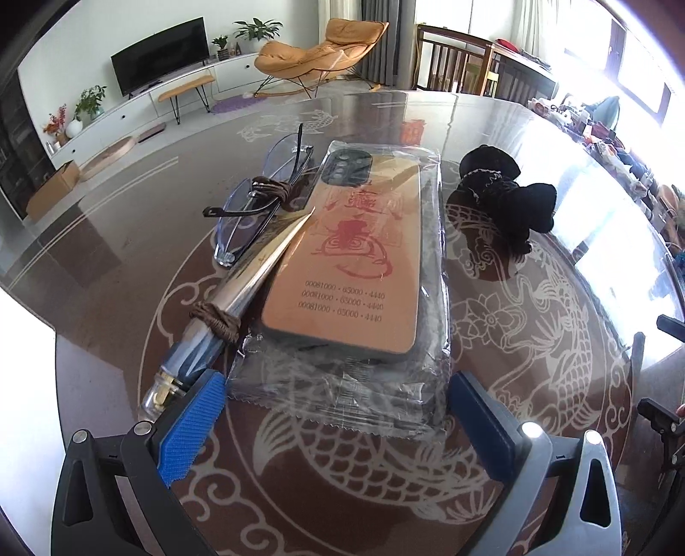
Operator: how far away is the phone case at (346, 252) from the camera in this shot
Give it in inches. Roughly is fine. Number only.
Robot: 5
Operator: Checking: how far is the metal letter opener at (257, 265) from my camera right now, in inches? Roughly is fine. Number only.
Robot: 5
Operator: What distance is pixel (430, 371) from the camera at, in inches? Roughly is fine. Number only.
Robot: 4
